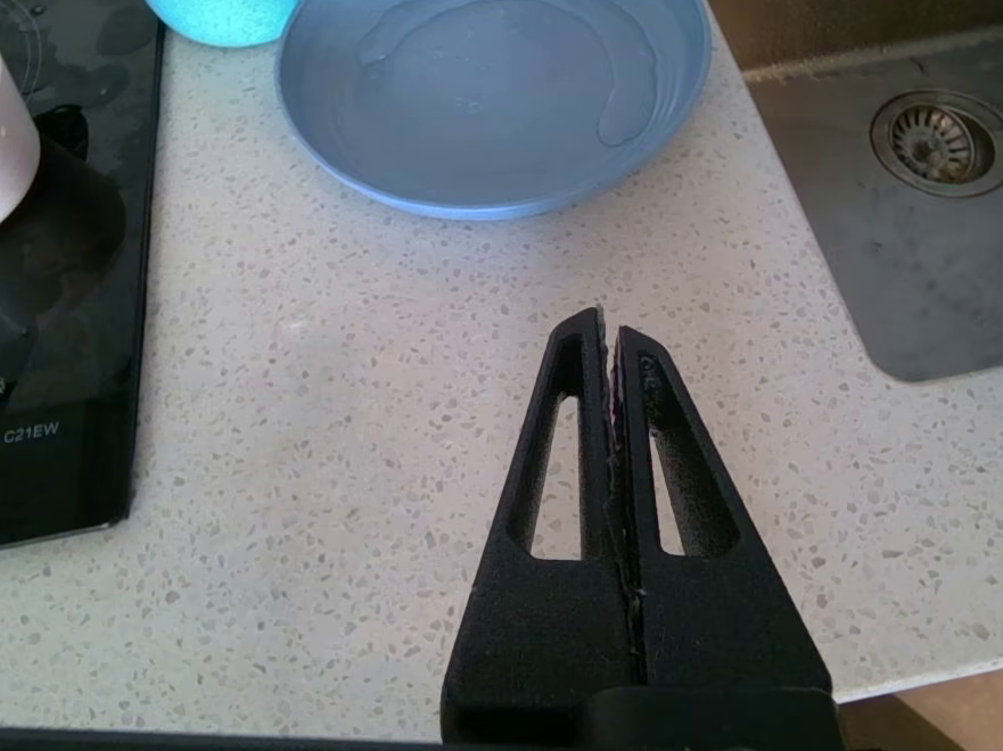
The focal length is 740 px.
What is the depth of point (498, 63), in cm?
38.9
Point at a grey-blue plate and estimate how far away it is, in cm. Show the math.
Position in the image: (490, 74)
Endpoints: (279, 85), (703, 85)
Apparent size = 703 - 279 = 424 px
Real size ≈ 20.2 cm
Distance = focal length × real size / apparent size = 740 × 20.2 / 424 = 35.3 cm
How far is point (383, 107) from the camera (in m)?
0.372
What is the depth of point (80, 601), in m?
0.266
